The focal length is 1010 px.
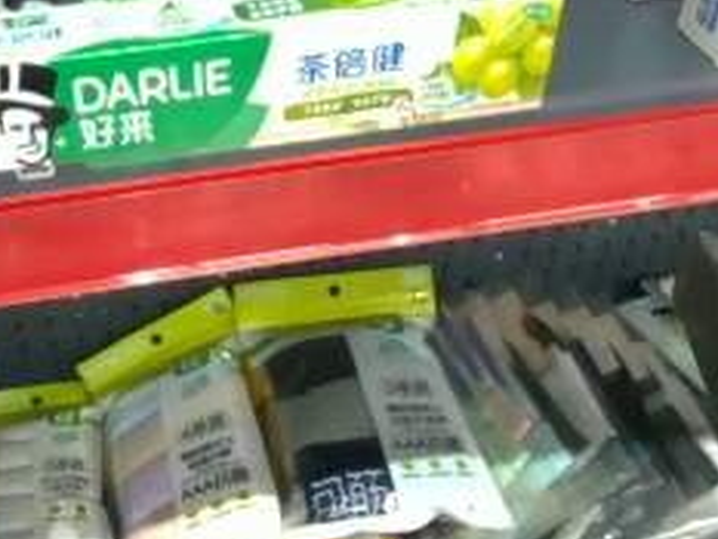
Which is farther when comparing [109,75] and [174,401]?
[174,401]

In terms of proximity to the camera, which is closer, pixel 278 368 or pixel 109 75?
pixel 109 75

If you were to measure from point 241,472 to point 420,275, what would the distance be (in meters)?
0.252

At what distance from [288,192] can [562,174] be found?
0.373 ft

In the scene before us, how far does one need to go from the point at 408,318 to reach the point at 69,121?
0.535m

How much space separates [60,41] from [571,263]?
2.231ft

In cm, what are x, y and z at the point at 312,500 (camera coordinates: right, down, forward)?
(-3.7, 18.0, 78.5)

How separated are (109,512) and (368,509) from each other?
0.200 meters

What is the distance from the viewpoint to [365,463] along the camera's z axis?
2.618 feet

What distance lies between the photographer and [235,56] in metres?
0.376

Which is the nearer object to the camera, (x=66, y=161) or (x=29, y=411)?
(x=66, y=161)

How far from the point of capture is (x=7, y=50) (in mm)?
362

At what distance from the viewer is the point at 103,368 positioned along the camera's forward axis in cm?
80.6

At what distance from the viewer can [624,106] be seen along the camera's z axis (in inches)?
17.50

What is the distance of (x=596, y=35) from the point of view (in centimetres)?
48.5

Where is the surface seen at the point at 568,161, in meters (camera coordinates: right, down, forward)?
(0.084, -0.044, 0.434)

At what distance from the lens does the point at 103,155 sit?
0.387 meters

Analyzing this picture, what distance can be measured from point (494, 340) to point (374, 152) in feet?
1.744

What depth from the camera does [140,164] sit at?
393 mm

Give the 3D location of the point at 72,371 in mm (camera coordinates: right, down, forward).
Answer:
(-245, 87, 838)

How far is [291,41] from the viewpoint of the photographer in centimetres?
37.8
